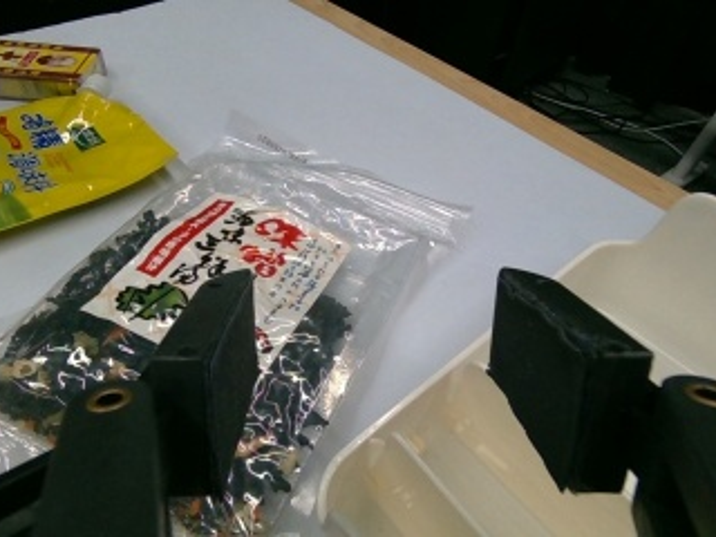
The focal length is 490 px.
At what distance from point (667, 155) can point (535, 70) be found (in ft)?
1.822

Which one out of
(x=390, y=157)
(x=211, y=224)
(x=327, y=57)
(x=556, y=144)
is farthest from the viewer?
(x=327, y=57)

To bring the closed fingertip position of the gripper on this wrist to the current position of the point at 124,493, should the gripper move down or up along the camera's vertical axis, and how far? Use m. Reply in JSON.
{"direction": "down", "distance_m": 0.017}

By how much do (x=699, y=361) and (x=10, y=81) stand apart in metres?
0.524

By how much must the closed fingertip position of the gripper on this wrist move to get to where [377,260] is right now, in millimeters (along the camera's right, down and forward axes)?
(9, -12, 200)

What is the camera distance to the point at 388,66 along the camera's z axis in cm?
50.0

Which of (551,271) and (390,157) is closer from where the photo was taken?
(551,271)

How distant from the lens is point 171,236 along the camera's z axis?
0.280 metres

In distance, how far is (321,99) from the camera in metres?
0.443

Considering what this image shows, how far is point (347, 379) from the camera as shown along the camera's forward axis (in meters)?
0.248

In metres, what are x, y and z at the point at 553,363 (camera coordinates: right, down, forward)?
(0.030, 0.015, 0.077)

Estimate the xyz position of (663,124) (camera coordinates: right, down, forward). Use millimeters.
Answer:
(1136, -539, 1864)

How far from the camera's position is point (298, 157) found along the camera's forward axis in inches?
14.95

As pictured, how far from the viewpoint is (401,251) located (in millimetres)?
322

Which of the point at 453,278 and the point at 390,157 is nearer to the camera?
the point at 453,278

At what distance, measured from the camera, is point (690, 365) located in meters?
0.274

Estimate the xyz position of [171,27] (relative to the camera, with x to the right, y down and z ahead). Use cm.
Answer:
(-20.2, -26.0, 51.3)

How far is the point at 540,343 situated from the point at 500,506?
0.172 meters

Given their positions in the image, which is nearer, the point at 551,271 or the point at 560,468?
the point at 560,468

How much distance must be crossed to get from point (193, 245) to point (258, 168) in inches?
3.93

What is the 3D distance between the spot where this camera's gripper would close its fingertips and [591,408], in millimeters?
54

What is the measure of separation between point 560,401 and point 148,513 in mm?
59

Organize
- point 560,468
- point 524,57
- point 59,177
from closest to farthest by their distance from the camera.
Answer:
point 560,468 < point 59,177 < point 524,57

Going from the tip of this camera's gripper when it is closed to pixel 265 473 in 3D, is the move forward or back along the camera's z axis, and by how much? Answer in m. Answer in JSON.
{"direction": "forward", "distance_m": 0.090}

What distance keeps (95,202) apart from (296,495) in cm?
23.7

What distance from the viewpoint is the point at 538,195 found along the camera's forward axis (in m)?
0.378

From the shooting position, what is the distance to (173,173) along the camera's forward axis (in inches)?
13.85
